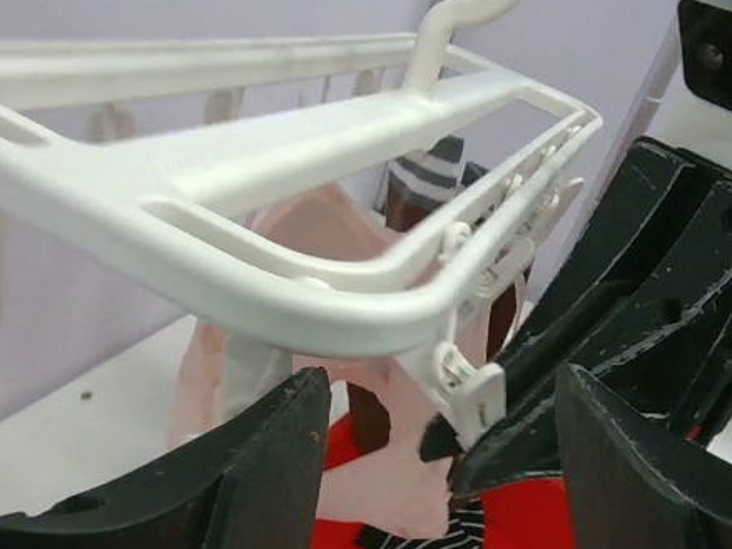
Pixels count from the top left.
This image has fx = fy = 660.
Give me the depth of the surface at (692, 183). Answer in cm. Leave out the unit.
20.2

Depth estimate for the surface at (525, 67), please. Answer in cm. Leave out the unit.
80.9

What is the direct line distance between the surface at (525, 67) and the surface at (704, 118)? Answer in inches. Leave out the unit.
25.2

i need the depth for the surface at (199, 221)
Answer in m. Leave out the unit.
0.159

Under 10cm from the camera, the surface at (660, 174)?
no

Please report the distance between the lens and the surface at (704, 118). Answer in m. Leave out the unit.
0.209

